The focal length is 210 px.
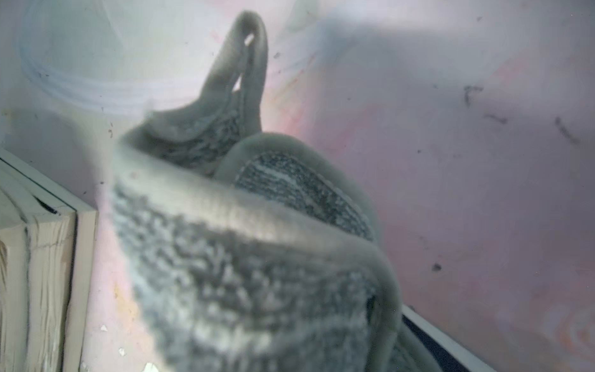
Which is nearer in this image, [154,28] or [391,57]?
[391,57]

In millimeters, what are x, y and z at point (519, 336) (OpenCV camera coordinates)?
(84, 53, 81)

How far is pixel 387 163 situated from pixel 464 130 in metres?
0.029

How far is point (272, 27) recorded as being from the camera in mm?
103

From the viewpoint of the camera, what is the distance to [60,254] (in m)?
0.137

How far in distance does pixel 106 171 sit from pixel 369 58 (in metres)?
0.177

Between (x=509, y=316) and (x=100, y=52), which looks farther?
(x=100, y=52)

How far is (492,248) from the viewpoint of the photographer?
8.1cm

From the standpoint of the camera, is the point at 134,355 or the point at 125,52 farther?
the point at 134,355

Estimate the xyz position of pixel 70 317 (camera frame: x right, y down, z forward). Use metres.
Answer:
(-0.174, 0.094, 0.159)

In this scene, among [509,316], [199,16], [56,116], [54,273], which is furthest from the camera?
[56,116]

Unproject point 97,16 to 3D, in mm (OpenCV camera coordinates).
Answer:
(-129, -101, 138)

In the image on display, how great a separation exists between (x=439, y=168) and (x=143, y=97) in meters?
0.163

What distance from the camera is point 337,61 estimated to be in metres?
0.094

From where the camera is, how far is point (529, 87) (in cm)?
7.5

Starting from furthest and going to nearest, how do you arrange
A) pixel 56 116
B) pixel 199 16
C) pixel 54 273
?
pixel 56 116 → pixel 54 273 → pixel 199 16

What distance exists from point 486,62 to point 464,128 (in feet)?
0.072

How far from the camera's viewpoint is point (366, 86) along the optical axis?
92mm

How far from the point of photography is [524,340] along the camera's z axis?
8.0 cm

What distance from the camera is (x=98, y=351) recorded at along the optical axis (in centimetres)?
17.0

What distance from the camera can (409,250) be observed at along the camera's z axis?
0.091 metres

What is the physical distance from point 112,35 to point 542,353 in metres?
0.260
